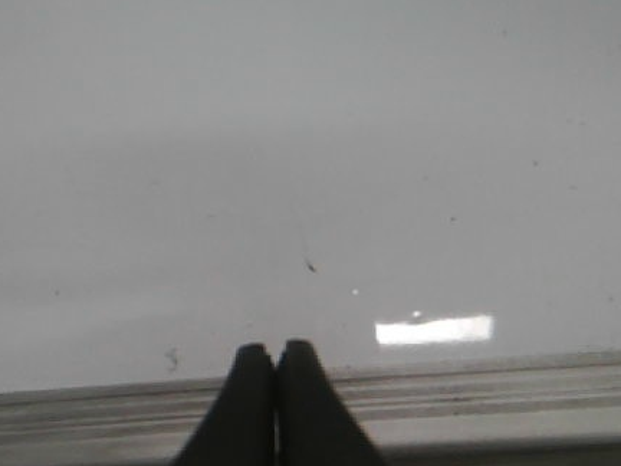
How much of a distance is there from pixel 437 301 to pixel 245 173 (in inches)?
2.35

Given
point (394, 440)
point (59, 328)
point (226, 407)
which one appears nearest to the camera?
point (226, 407)

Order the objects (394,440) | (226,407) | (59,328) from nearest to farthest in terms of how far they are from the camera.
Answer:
(226,407)
(394,440)
(59,328)

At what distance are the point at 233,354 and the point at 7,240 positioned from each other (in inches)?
2.64

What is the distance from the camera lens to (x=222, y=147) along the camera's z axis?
0.19m

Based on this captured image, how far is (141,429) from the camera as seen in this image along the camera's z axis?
0.17 m

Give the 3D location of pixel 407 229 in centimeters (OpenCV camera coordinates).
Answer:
(2.5, -0.1, 18.5)

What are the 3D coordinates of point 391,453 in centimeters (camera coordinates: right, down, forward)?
(1.8, 5.0, 16.4)

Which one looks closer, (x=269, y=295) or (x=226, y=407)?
(x=226, y=407)

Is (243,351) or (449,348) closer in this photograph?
(243,351)

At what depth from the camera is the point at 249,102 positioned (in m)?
0.19

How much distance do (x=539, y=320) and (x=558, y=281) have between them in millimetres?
11

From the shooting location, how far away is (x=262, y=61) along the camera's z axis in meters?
0.19

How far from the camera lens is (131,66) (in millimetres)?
187

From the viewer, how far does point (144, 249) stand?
0.603 ft

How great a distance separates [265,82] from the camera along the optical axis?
0.612ft

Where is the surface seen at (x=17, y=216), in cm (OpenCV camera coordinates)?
(-7.8, -0.4, 18.4)

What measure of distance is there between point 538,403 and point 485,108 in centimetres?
7.5

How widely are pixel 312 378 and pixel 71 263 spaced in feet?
0.35

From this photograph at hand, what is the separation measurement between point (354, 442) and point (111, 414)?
0.339 feet

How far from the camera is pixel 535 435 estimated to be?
160 millimetres

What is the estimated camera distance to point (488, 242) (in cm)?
18.4
